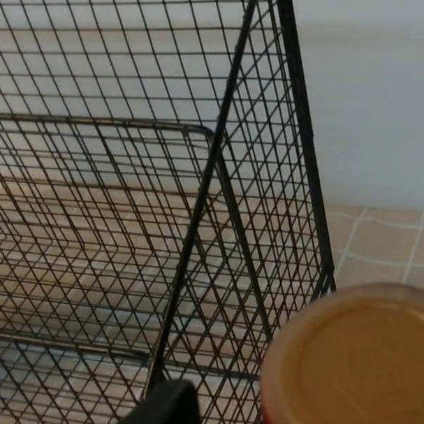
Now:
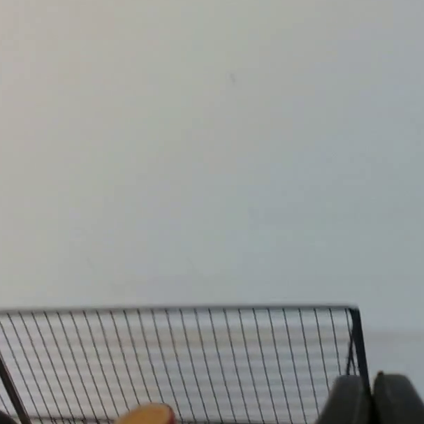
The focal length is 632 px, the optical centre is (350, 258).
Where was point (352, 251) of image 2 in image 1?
out of view
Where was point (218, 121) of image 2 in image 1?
out of view
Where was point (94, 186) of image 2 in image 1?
out of view
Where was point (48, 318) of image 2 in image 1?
out of view
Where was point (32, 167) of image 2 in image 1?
out of view
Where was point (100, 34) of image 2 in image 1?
out of view
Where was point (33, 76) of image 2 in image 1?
out of view
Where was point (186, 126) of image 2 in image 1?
out of view
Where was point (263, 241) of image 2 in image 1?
out of view
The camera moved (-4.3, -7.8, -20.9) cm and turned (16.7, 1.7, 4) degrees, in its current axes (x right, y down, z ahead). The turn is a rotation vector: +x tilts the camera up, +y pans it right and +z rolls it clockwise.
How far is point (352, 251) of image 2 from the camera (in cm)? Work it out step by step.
Match in image 1: out of view, so can't triangulate
Depth ~ 56.4 cm
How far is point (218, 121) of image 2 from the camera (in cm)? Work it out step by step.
Match in image 1: out of view, so can't triangulate
Depth ~ 52.7 cm
